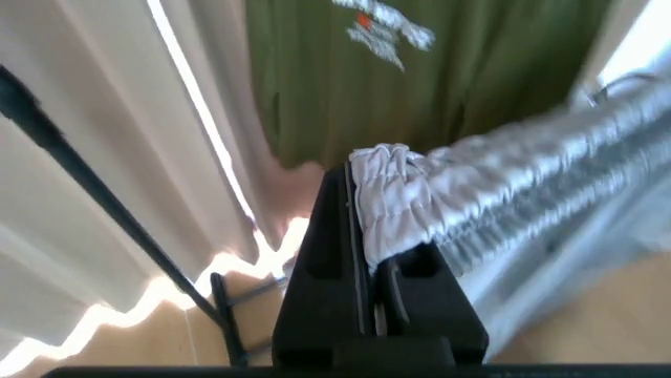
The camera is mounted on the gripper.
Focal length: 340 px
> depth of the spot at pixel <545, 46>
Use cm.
~34.9 centimetres.
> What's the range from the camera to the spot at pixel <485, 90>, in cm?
~40.6 centimetres.
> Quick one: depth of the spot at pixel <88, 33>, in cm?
~48.8 centimetres.
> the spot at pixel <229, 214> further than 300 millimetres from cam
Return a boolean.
True
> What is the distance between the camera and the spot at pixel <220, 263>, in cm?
~104.1 centimetres.
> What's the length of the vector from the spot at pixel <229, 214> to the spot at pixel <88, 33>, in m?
~0.461 metres.
